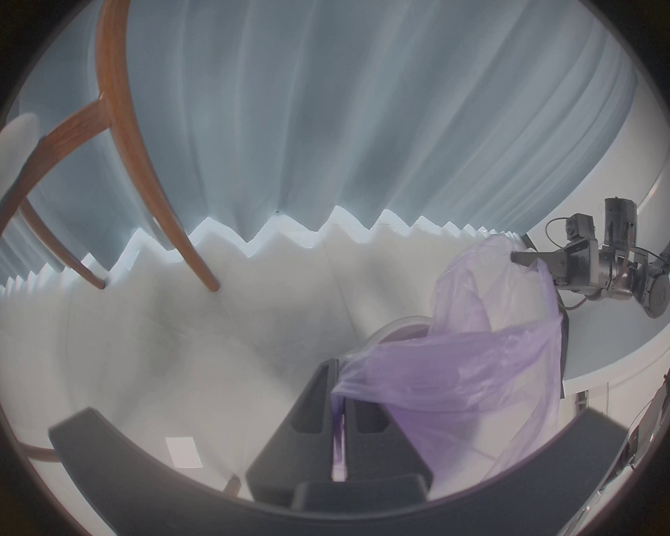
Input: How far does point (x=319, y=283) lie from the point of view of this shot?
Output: 466 millimeters
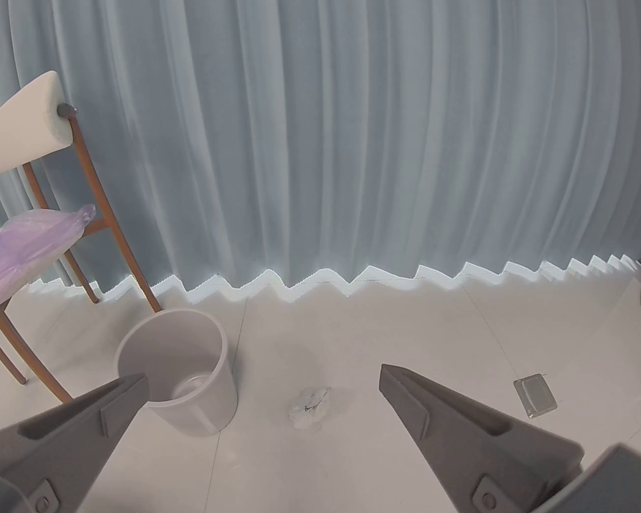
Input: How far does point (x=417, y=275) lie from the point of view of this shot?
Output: 997 millimeters
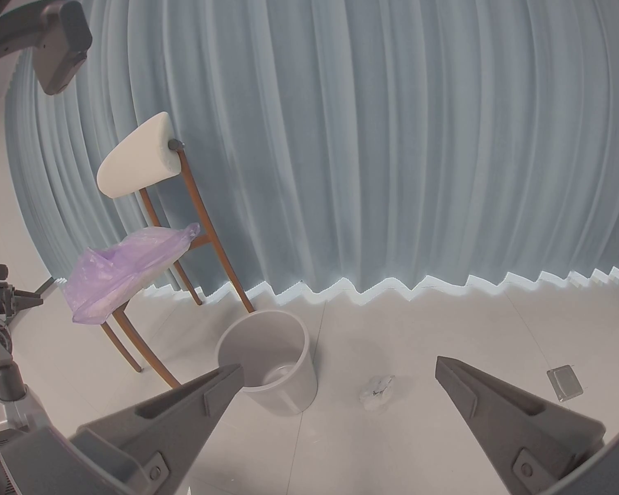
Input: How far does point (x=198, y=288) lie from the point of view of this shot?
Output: 1049 millimeters
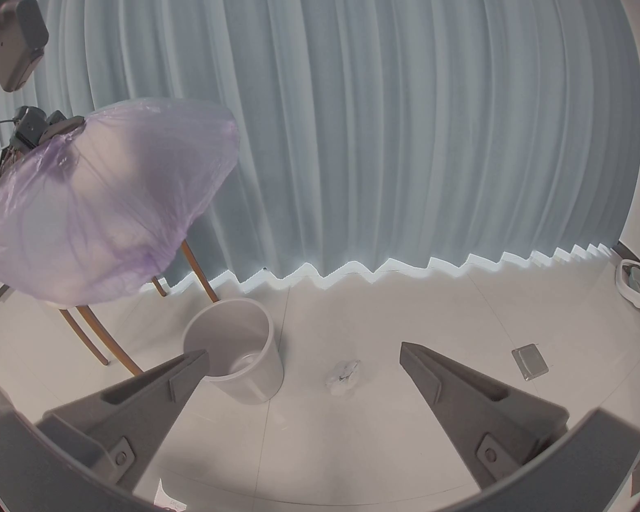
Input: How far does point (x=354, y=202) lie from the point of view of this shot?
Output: 716 millimeters
